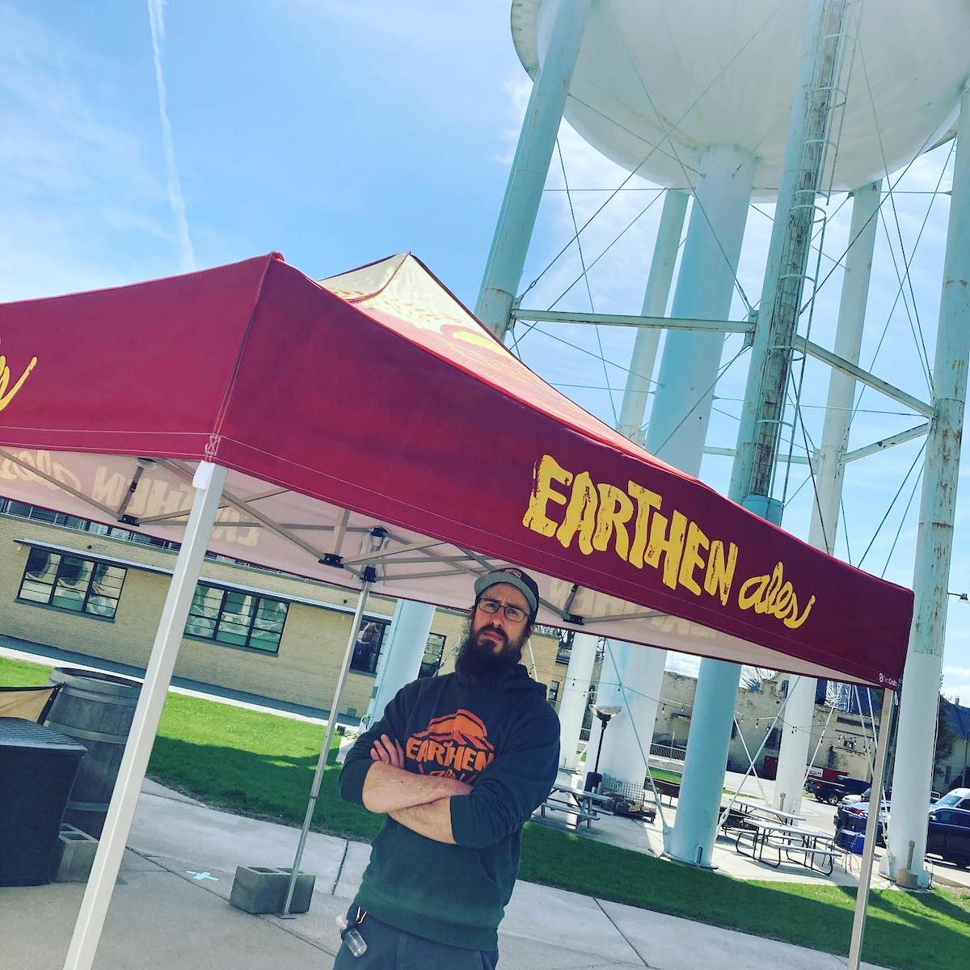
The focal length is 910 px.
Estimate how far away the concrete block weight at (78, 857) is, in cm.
519.1
